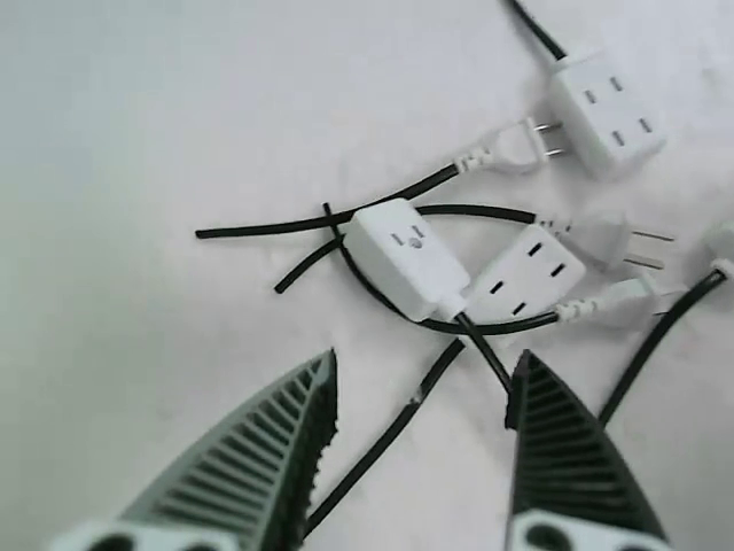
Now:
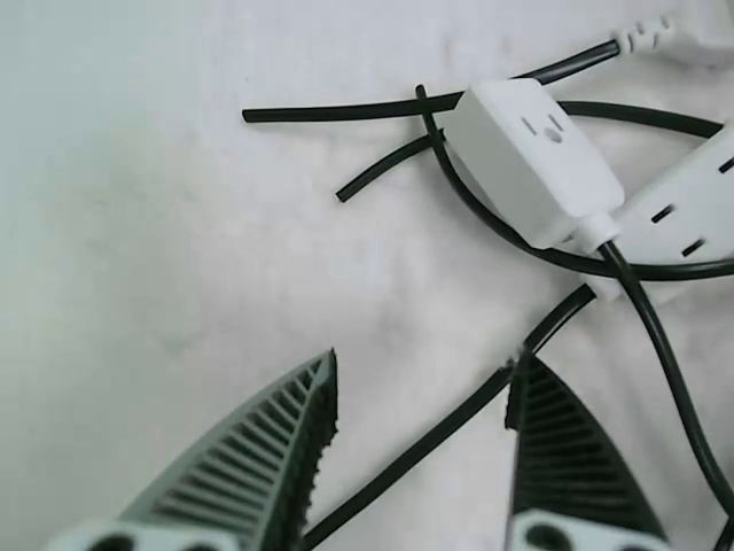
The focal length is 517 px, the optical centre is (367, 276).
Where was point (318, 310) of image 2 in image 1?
[270, 378]
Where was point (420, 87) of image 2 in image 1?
[326, 205]
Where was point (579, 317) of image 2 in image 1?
[458, 361]
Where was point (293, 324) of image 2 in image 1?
[253, 391]
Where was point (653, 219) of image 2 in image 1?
[491, 292]
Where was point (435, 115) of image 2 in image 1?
[339, 226]
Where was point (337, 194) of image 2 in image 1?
[275, 288]
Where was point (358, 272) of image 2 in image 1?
[297, 346]
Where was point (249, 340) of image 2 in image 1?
[221, 407]
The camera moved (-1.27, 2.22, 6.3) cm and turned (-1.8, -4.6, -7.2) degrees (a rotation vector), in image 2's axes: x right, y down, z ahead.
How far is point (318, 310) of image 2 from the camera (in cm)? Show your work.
Same point in image 1: (270, 378)
Lens distortion: small
Without the rotation = (270, 378) rotated by (1.8, 4.6, 7.2) degrees = (302, 350)
Disparity in y = 350 − 310 = 40 px
Pixels from centre = 350 − 276 = 74 px
Depth = (focal length × move down − pixels from centre × move ahead) ÷ disparity = (517 × 2.22 − 74 × 6.3) ÷ 40 = (1147.74 − 466.2) ÷ 40 = 681.54 ÷ 40 = 17.0 cm
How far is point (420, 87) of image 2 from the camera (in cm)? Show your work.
Same point in image 1: (326, 205)
Lens distortion: small
Without the rotation = (326, 205) rotated by (1.8, 4.6, 7.2) degrees = (378, 187)
Disparity in y = 187 − 87 = 100 px
Pixels from centre = 187 − 276 = -89 px
Depth = (focal length × move down − pixels from centre × move ahead) ÷ disparity = (517 × 2.22 − (-89) × 6.3) ÷ 100 = (1147.74 − (-560.7)) ÷ 100 = 1708.44 ÷ 100 = 17.1 cm
